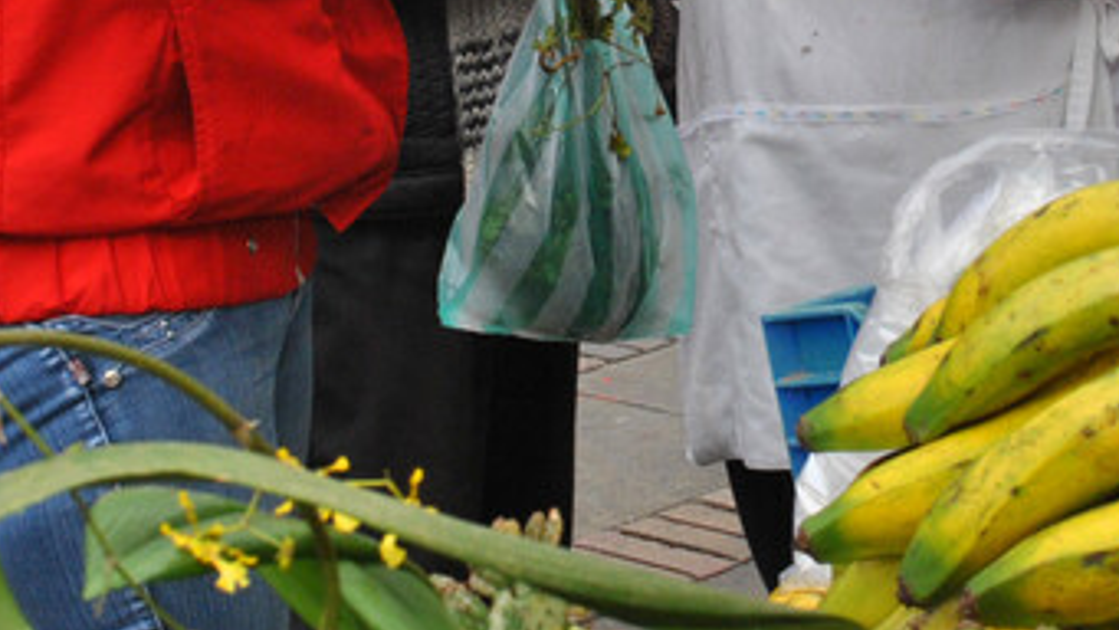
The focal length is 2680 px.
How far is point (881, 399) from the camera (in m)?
2.287
